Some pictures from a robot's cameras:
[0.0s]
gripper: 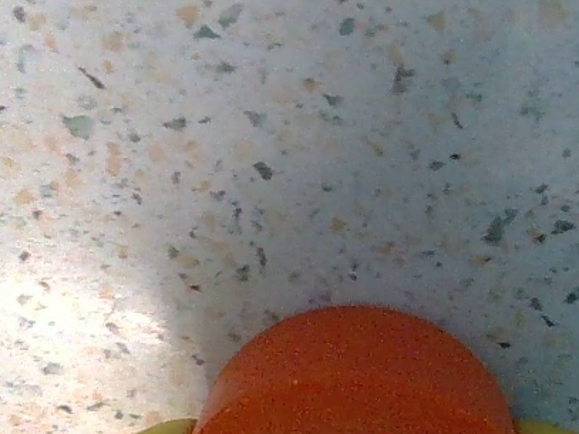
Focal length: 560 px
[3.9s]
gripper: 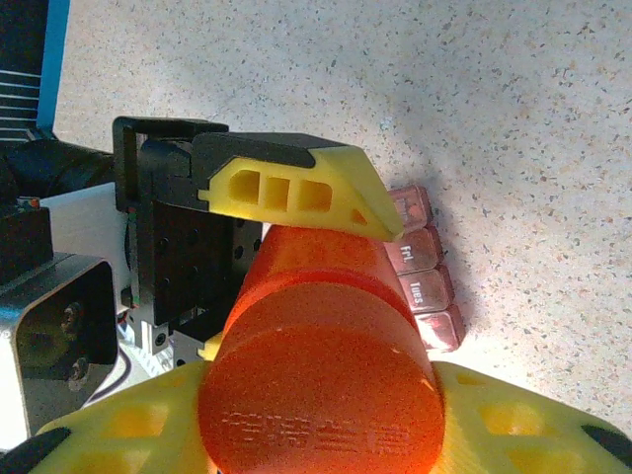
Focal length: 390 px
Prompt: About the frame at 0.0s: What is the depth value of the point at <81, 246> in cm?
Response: Approximately 9.0 cm

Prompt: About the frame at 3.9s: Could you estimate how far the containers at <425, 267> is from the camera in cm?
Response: Approximately 25.8 cm

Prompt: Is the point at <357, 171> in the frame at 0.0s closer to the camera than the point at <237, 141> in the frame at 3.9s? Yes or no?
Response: Yes

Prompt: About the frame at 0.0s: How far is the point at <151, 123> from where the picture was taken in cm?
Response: Approximately 8.2 cm

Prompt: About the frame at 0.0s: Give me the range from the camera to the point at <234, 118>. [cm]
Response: Approximately 8.0 cm

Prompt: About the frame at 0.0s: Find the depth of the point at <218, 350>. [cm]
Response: Approximately 9.2 cm

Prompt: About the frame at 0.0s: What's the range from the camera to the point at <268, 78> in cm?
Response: Approximately 7.8 cm

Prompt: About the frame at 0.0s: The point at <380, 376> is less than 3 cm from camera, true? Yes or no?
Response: No

